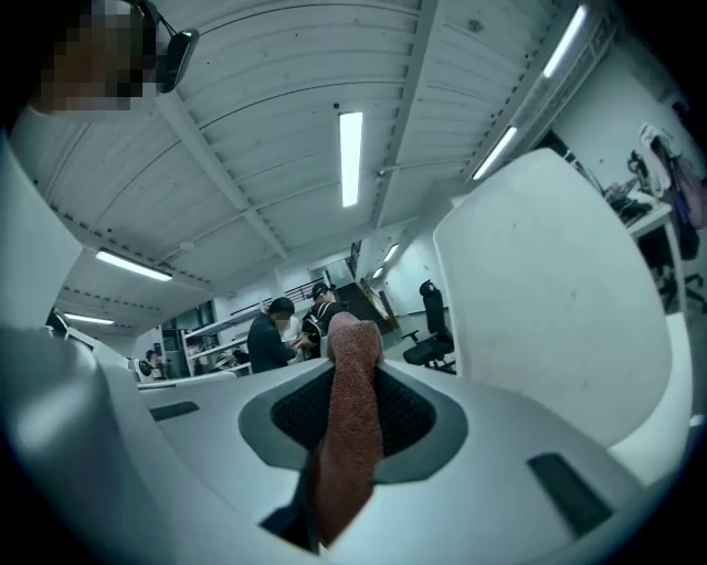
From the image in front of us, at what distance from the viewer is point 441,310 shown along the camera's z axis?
5.413ft

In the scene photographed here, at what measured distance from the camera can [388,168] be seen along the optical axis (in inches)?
75.91

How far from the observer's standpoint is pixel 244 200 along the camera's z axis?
171.3 cm

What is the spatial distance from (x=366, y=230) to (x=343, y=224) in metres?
0.546

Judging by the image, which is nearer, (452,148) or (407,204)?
(452,148)

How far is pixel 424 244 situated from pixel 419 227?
44.4 cm

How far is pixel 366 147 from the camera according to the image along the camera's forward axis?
5.855ft

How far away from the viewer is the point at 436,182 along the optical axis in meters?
2.849

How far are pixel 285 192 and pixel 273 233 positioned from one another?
89.0 centimetres

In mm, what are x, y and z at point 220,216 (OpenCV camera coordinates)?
(-1810, -831, 1824)

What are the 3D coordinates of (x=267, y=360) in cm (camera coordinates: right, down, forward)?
(-67.7, 64.5, 114.4)

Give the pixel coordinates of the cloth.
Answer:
(351, 419)

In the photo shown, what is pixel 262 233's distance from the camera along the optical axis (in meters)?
2.279

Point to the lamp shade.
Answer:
(552,297)

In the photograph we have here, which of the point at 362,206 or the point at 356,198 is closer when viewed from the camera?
the point at 356,198

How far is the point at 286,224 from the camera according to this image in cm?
263.3

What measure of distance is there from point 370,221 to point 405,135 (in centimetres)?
206.8

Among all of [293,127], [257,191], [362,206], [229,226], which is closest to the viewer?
[293,127]

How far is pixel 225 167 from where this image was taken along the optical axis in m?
1.291
